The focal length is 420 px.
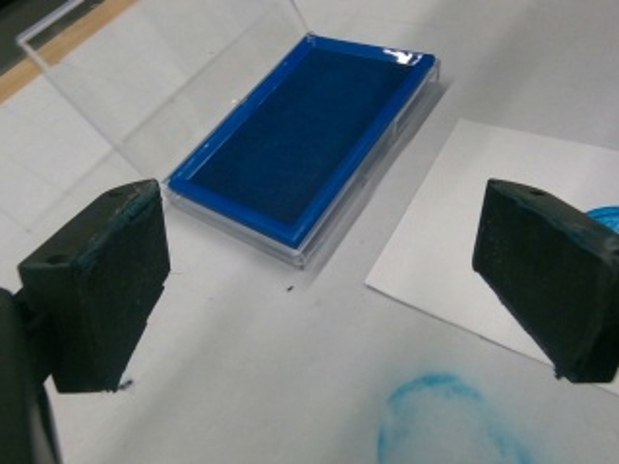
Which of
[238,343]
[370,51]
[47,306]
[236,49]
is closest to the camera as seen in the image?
[47,306]

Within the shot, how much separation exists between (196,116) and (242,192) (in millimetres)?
95

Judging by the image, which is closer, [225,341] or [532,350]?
[532,350]

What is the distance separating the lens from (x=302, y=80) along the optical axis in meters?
0.240

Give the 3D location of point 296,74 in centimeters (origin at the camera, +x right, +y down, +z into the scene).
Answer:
(-0.7, -9.2, 24.4)

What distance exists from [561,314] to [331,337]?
96mm

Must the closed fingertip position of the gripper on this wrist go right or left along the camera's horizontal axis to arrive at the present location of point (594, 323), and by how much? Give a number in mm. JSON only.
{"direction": "right", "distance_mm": 47}

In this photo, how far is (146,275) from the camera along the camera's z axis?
88 millimetres

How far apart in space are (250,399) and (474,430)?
0.257ft

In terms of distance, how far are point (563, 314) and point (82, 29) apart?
208mm

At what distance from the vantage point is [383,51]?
0.236 metres

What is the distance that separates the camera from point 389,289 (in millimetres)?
170

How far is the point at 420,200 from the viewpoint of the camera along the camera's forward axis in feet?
0.633

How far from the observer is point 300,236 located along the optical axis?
0.176 meters

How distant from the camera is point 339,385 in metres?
0.153

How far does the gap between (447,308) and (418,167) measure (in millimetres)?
74

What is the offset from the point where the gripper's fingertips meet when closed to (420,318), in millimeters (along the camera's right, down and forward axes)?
(40, 37, 53)

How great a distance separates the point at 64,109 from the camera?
30.6 centimetres

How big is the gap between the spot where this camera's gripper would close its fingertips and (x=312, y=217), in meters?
0.073

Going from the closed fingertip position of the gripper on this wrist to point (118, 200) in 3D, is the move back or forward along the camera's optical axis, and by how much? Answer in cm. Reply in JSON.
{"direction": "back", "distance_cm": 2.1}

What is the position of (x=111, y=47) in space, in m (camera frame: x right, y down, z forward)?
(-0.166, -0.155, 0.346)

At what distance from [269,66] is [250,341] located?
19.0cm

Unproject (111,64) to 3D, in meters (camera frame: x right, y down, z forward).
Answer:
(-0.158, -0.133, 0.329)

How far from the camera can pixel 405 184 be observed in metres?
0.199

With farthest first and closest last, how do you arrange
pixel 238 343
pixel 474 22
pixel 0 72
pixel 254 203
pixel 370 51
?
pixel 0 72
pixel 474 22
pixel 370 51
pixel 254 203
pixel 238 343

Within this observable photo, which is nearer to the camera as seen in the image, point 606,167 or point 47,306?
point 47,306

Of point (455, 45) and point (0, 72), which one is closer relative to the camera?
point (455, 45)
